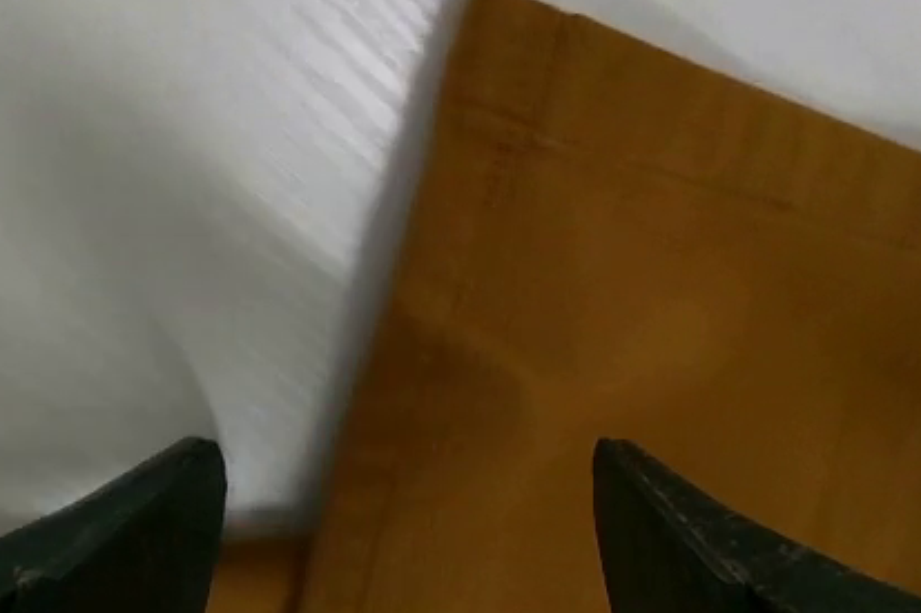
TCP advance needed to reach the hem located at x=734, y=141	2 inches
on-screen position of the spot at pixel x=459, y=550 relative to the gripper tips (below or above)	below
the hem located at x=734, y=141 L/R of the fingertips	right
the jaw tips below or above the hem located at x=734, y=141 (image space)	below
